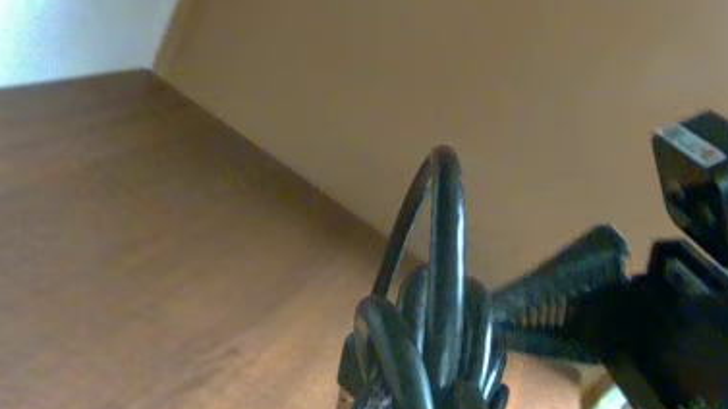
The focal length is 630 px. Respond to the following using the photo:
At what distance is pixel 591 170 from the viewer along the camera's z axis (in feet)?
2.678

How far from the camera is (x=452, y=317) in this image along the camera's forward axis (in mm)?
97

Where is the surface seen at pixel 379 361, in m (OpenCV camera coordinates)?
(0.002, 0.023, 0.091)

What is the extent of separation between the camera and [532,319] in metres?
0.253

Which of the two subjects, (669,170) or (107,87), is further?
(107,87)

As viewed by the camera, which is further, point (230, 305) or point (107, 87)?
point (107, 87)

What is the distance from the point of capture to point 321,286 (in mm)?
762

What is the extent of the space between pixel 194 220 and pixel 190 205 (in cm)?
2.9

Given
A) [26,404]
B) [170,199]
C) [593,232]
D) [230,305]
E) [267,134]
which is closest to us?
[593,232]

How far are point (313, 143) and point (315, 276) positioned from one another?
257mm

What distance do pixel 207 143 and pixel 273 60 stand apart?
159 mm

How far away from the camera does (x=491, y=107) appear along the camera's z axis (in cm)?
84.6

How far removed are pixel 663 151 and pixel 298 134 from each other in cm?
79.3

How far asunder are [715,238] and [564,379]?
0.731 meters

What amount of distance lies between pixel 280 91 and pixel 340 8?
157 millimetres

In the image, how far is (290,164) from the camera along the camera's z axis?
0.983 metres

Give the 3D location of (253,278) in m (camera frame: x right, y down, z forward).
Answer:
(-0.120, 0.082, 0.716)

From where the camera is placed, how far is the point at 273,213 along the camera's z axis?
2.777 feet

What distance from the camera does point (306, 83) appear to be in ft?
3.082

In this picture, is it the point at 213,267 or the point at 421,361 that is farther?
the point at 213,267

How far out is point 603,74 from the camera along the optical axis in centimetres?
77.7

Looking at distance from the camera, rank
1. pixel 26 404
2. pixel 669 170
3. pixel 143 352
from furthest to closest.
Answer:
pixel 143 352
pixel 26 404
pixel 669 170

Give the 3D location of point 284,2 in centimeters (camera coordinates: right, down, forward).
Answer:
(-11.3, -29.3, 91.9)
